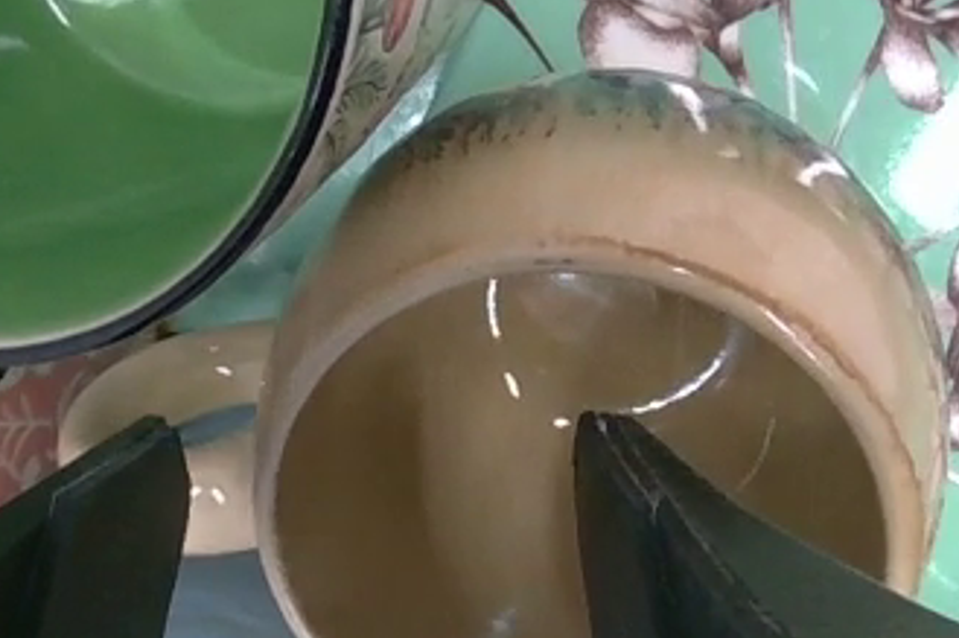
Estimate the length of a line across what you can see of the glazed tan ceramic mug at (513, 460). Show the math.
Real size: about 9.9 cm
Edges: (283, 611), (888, 216)
Apparent size = sqrt((888 - 283)^2 + (611 - 216)^2) = 723 px
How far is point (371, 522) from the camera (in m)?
0.176
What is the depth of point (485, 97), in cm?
16.4
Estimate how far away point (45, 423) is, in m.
0.199
